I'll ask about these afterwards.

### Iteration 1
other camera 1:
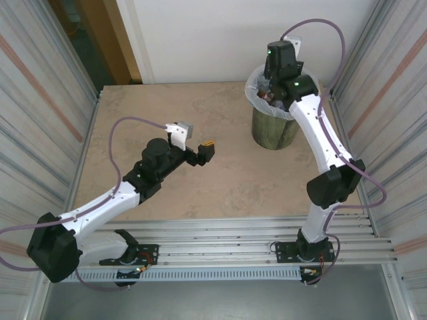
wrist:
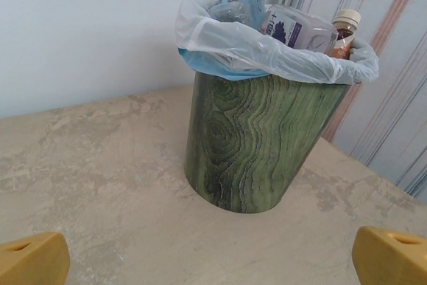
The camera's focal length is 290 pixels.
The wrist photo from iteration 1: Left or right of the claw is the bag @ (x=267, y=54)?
Right.

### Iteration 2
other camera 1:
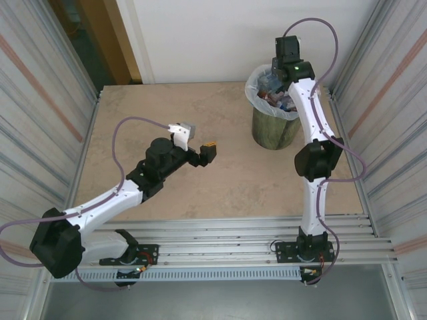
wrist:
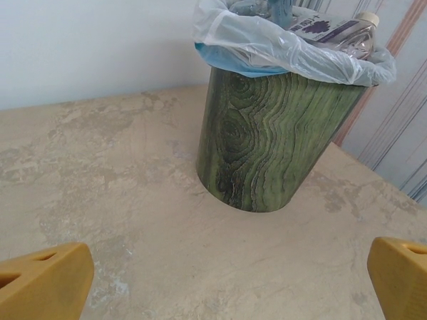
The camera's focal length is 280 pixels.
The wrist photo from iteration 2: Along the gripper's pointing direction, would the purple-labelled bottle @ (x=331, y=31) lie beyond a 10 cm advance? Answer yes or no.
Yes.
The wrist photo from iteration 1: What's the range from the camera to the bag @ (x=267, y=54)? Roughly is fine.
Roughly 29 cm.
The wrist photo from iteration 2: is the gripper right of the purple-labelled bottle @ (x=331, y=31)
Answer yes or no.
No.
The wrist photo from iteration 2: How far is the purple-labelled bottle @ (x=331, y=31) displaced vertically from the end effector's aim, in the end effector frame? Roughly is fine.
6 cm up.
